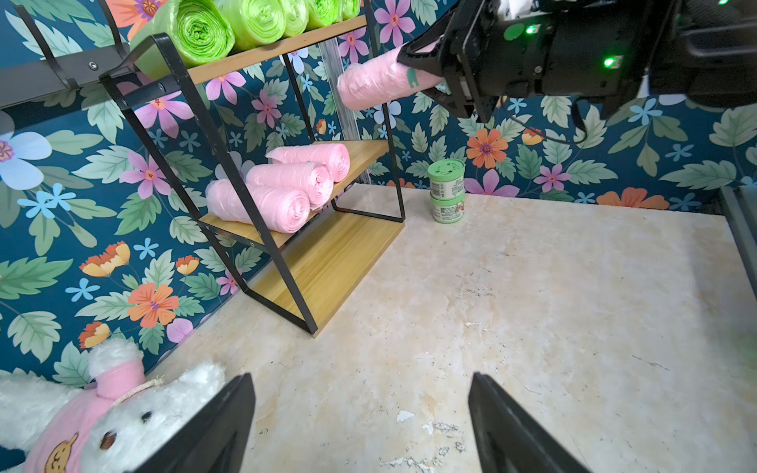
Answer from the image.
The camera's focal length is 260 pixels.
**Question:** The outermost pink roll at pixel [379, 81]: offset from the fingertips, in the hand frame?
(1) right: 14 millimeters, then up: 100 millimeters, then forward: 249 millimeters
(2) right: 14 millimeters, then down: 100 millimeters, then forward: 249 millimeters
**Answer:** (1) right: 14 millimeters, then up: 100 millimeters, then forward: 249 millimeters

**Question:** Next target the pale pink roll at pixel [306, 176]: what gripper-frame move gets the fingertips there?
(1) left: 75 millimeters, then up: 3 millimeters, then forward: 266 millimeters
(2) right: 75 millimeters, then up: 3 millimeters, then forward: 266 millimeters
**Answer:** (1) left: 75 millimeters, then up: 3 millimeters, then forward: 266 millimeters

